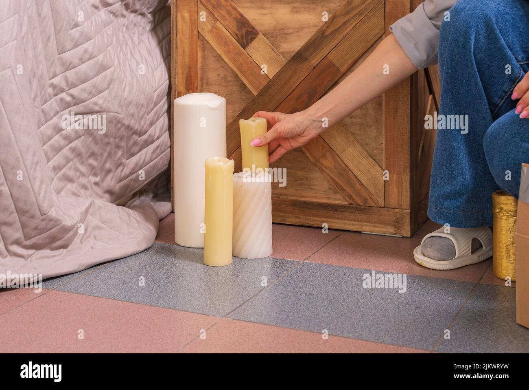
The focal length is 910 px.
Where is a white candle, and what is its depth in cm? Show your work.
Position in the image: (192, 157)
Endpoints: (185, 245), (202, 93)
Apparent span = sqrt((202 - 185)^2 + (245 - 93)^2) = 153 px
Real span: about 26.0 cm
Depth = focal length * real span / apparent span = 910 * 26.0 / 153 = 154.6 cm
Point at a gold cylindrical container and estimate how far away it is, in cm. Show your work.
Position in the image: (503, 234)
Endpoints: (503, 190), (503, 280)
Apparent span = 280 - 190 = 90 px
Real span: about 13.5 cm
Depth = focal length * real span / apparent span = 910 * 13.5 / 90 = 136.5 cm
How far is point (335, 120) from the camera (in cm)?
158.4
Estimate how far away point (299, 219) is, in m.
1.702
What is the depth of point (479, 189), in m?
1.407
